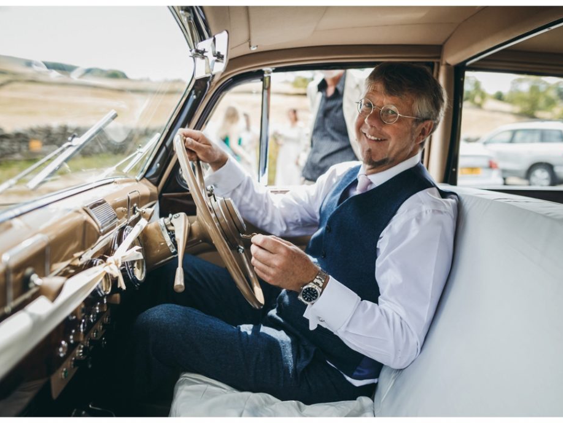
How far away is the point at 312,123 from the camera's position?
2800 millimetres

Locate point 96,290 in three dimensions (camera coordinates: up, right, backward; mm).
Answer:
(-194, -455, -1116)

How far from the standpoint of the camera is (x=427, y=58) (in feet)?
7.16

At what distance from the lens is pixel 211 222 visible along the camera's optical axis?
128cm

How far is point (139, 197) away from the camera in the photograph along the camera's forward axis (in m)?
1.72

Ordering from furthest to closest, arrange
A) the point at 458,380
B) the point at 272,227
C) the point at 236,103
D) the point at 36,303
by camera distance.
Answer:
1. the point at 236,103
2. the point at 272,227
3. the point at 458,380
4. the point at 36,303

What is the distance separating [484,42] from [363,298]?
1.20 m

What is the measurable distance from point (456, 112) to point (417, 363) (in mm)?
1557

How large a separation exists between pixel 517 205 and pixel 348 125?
1.46 m

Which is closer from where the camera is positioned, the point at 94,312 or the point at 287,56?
the point at 94,312

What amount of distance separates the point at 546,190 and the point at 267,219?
1751 mm

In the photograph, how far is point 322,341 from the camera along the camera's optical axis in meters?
1.37

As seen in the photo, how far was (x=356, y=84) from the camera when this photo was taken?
2.42 meters

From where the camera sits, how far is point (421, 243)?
1.27 meters

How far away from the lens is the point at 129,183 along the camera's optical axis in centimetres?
177

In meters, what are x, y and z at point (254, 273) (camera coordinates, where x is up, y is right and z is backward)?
(-0.22, -0.09, -1.58)

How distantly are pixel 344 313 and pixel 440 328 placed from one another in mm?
252

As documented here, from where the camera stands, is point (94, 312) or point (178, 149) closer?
point (94, 312)

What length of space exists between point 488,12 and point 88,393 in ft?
6.29

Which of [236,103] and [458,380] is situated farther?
[236,103]

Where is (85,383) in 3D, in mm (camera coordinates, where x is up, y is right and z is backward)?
(-486, -556, -1287)

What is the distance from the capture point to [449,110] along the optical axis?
2.28m

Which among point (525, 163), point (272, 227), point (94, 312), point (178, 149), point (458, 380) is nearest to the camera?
point (458, 380)
